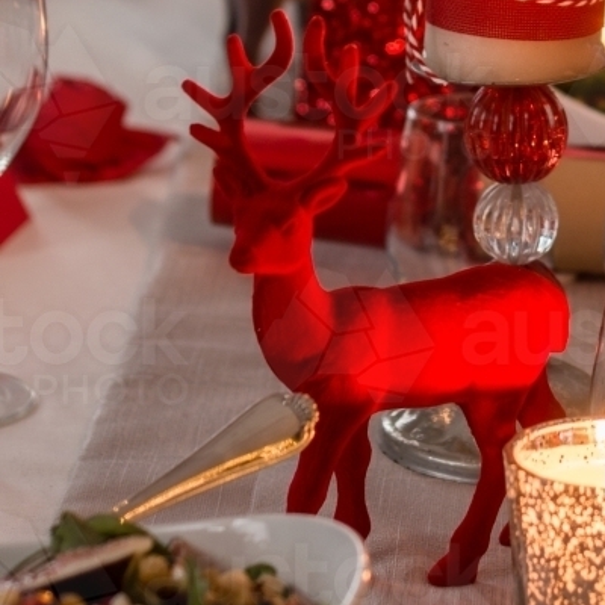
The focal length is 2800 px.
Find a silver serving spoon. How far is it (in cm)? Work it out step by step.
Pixel: (220, 460)
Endpoints: (8, 578), (313, 406)
Size in pixels = sqrt((313 - 8)^2 + (578 - 406)^2) = 350 px
Actual size: about 12.7 cm
Depth = focal length * actual size / size in pixels = 2800 * 12.7 / 350 = 101.6 cm
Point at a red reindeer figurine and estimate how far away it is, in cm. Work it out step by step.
Pixel: (374, 324)
Endpoints: (229, 38), (492, 528)
Size in pixels = sqrt((492 - 229)^2 + (528 - 38)^2) = 556 px
Actual size: about 20.9 cm
Depth = focal length * actual size / size in pixels = 2800 * 20.9 / 556 = 105.3 cm
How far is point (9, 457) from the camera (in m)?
1.15
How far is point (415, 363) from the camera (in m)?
1.05
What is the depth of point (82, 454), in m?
1.15
